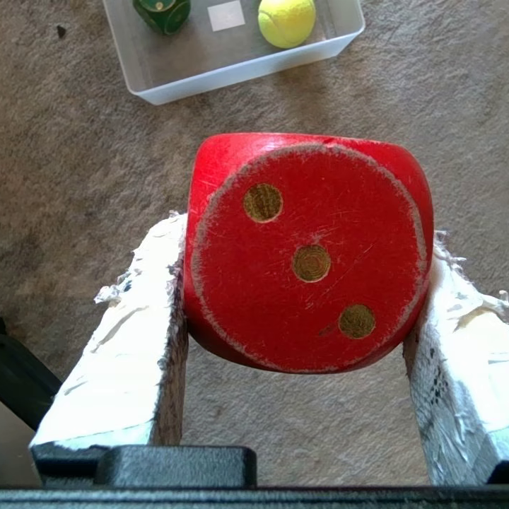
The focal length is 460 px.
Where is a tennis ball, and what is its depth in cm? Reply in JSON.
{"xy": [287, 32], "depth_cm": 51.8}
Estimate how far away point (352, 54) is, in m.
0.56
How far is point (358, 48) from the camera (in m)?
0.56
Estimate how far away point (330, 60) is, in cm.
56.3
